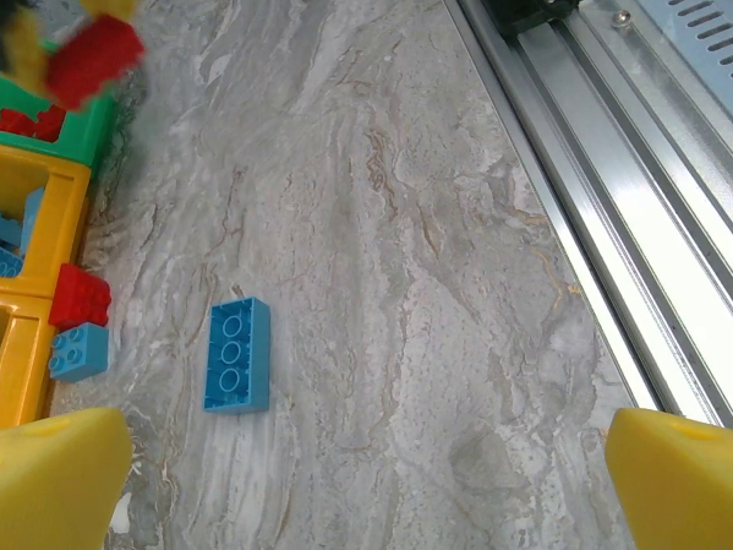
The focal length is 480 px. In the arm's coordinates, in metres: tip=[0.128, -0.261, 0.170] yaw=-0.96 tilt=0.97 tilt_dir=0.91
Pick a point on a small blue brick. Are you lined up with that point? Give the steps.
Small blue brick: at (77, 352)
Going straight down, the gripper lands at: (500, 470)
Offset right in the image ~ -0.267 m
Offset up in the image ~ 0.076 m
Image right, in the arm's axes = (cos(yaw), sin(yaw)) = (cos(-0.96), sin(-0.96)) = (0.574, -0.819)
Image up, in the arm's axes = (-sin(yaw), cos(yaw)) = (0.819, 0.574)
Move = offset right * image right + offset up * image up = -0.267 * (0.574, -0.819) + 0.076 * (0.819, 0.574) = (-0.091, 0.262) m
Goal = tip + move = (0.128, -0.261) + (-0.091, 0.262) = (0.037, 0.001) m
Length of the move = sqrt((-0.091)**2 + 0.262**2) = 0.277 m
Lined up (within 0.02 m)? 0.277 >= 0.02, so no
